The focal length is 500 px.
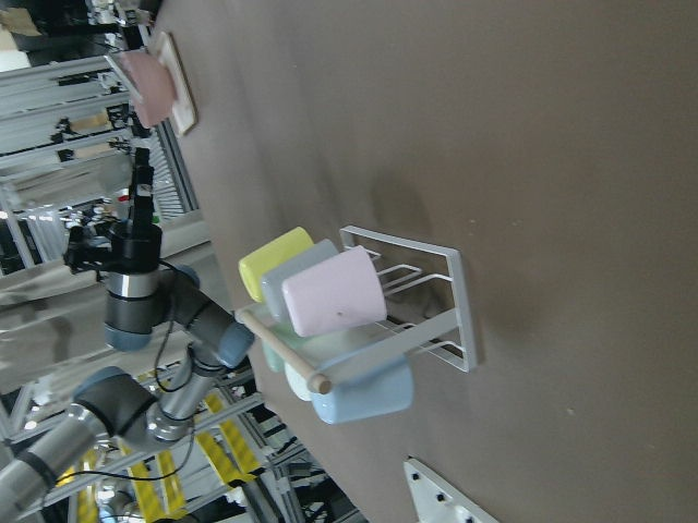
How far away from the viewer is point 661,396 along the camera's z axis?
1.118 feet

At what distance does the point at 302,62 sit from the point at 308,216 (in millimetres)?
246

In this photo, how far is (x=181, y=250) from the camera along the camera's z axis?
2070mm

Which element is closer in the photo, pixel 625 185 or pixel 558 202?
pixel 625 185

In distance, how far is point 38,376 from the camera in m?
1.981

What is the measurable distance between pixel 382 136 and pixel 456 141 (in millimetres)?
119

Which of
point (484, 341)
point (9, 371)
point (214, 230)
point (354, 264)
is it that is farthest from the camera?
point (9, 371)

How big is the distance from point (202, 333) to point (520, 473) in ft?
1.645

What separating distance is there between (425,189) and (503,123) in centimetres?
12.7

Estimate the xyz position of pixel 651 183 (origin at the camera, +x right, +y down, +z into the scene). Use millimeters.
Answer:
(177, -45, 296)

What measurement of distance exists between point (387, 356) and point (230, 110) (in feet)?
2.284

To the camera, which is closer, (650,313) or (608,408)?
(650,313)

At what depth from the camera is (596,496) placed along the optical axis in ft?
1.419

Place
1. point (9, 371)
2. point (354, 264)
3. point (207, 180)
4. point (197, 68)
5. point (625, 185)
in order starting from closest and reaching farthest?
point (625, 185)
point (354, 264)
point (197, 68)
point (207, 180)
point (9, 371)

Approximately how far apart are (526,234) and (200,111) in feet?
3.278

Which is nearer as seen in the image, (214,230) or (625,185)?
(625,185)

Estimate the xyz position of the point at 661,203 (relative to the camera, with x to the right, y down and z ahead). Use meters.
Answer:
(0.182, -0.033, 0.295)

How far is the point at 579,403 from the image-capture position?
1.348ft

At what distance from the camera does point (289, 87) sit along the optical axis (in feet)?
2.304

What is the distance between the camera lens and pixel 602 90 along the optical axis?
0.994ft

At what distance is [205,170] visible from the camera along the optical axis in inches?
54.17

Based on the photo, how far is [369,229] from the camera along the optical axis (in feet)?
2.077

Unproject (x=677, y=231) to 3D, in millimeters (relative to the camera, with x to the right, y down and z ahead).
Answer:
(190, -17, 292)
